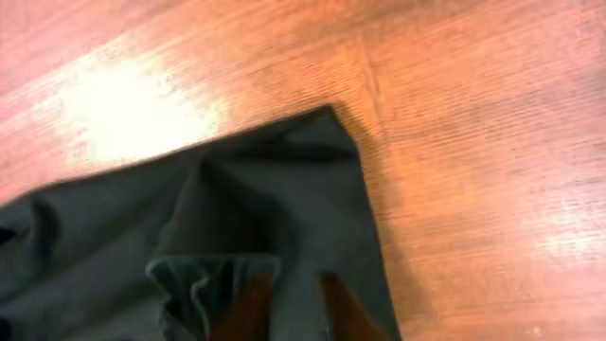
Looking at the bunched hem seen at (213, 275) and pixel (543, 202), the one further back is the bunched hem seen at (213, 275).
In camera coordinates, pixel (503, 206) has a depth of 162mm.
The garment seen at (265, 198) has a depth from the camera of 176mm.
